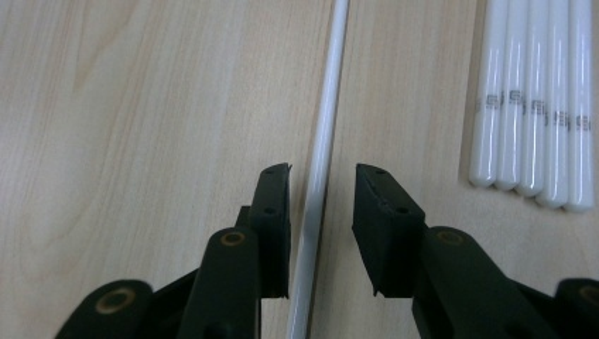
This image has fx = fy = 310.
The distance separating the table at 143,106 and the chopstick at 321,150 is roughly 3.1 inches.
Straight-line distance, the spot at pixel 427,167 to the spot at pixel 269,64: 3.0 inches.
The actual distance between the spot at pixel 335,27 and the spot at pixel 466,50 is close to 2.1 inches.
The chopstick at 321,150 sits 4.8 inches from the camera.
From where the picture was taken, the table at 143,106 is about 5.2 inches away.
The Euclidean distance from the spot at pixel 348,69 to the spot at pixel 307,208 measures 2.3 inches.
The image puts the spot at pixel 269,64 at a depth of 5.1 inches.
